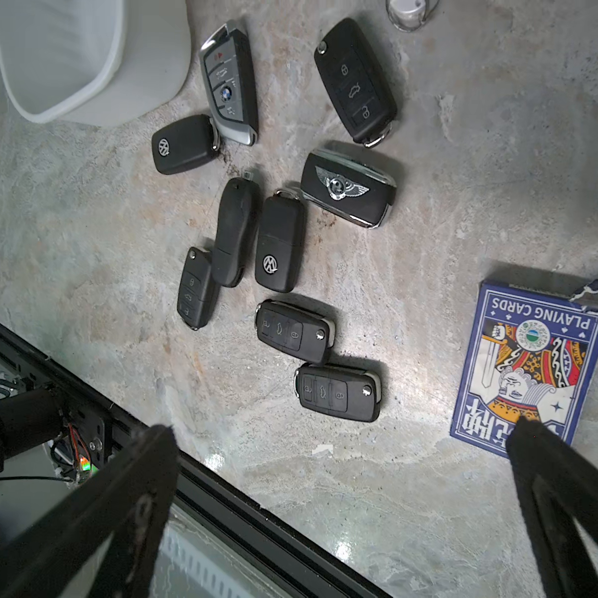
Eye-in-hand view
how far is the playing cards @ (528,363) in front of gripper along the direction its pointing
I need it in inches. 3.2 in
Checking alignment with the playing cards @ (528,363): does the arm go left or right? right
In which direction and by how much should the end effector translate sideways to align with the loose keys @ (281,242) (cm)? 4.2 cm to the left
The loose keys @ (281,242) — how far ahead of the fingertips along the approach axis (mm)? 166 mm
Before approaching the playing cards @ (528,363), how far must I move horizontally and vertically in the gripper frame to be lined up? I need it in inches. 3.9 in to the right, then 0.8 in down
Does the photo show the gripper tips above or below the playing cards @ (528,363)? below
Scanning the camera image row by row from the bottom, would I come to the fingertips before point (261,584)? no
